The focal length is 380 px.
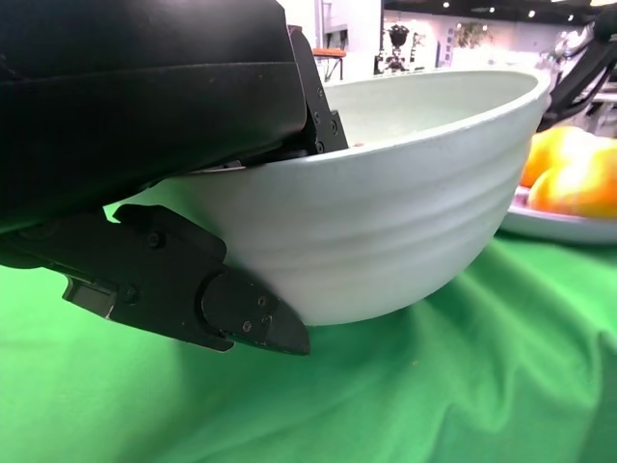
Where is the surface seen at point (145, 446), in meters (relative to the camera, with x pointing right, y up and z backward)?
(-0.056, -0.070, -0.122)

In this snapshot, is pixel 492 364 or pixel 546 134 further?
pixel 546 134

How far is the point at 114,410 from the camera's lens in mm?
134

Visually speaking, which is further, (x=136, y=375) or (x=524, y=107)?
(x=136, y=375)

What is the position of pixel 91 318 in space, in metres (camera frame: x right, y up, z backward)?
(-0.109, -0.042, -0.181)

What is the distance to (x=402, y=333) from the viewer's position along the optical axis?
0.582 ft

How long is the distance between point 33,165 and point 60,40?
21mm

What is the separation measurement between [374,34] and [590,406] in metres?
1.287

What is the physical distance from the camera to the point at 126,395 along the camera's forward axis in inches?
5.54

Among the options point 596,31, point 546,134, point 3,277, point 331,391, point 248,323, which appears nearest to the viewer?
point 248,323

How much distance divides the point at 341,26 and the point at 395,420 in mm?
1484

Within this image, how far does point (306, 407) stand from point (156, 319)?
7.0cm

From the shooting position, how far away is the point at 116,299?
0.088 metres

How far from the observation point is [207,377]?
0.150 metres

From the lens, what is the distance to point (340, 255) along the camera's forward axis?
0.408 feet

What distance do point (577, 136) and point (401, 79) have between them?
160 mm

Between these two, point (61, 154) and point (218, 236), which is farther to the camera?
point (218, 236)

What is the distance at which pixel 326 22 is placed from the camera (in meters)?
1.440

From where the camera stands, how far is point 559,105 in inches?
61.63

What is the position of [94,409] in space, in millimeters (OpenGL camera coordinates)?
(-80, -64, -134)

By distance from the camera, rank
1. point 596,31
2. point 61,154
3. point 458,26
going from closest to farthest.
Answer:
point 61,154, point 596,31, point 458,26

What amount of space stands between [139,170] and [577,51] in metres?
2.403

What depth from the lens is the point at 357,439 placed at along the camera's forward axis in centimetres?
12.8
